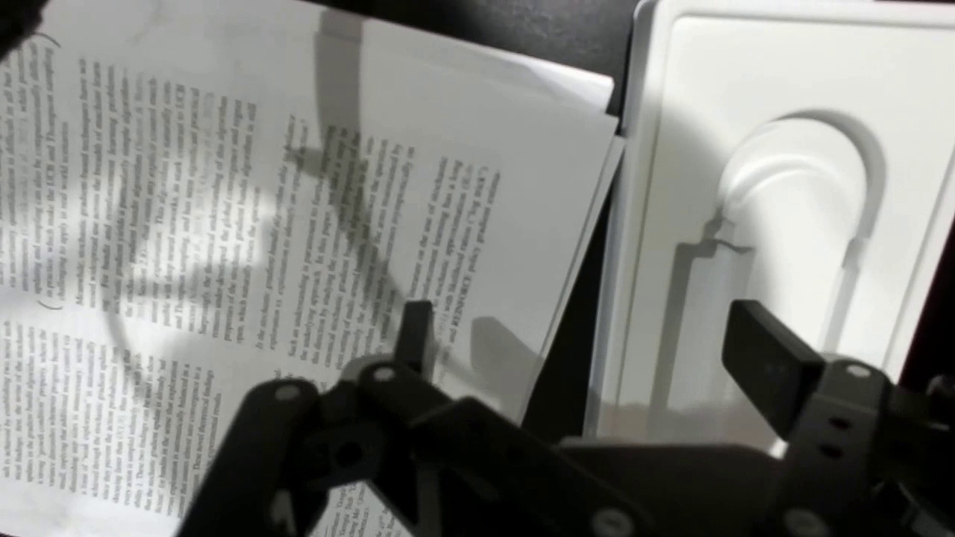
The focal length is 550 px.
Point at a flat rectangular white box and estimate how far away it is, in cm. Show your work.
Location: (790, 67)
Opposite edges: (613, 202), (926, 240)
Span in pixels = √((926 − 613)² + (240 − 202)²) = 315 px
True span ≈ 9.5 cm
Depth = focal length × true span / span in pixels = 550 × 9.5 / 315 = 16.6 cm
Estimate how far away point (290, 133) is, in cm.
16.8
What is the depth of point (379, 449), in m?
0.116
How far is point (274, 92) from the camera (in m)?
0.164
